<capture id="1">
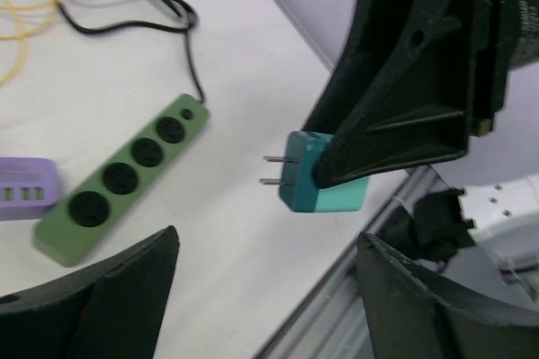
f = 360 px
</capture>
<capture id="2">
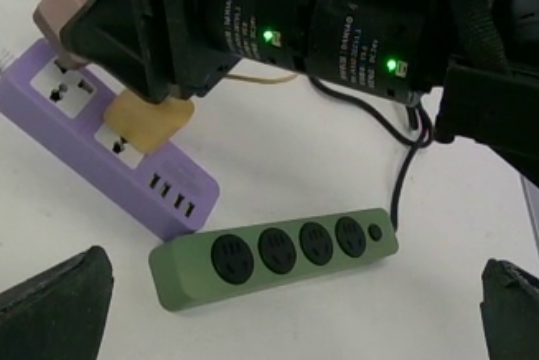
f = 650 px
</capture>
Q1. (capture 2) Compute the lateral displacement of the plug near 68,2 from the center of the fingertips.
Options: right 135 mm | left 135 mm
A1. left 135 mm

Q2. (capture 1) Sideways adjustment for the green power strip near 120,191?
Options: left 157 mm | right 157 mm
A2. left 157 mm

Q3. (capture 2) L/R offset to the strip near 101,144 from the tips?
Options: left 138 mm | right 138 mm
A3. left 138 mm

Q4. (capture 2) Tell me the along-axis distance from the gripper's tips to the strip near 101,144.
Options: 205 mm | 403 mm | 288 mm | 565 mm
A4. 205 mm

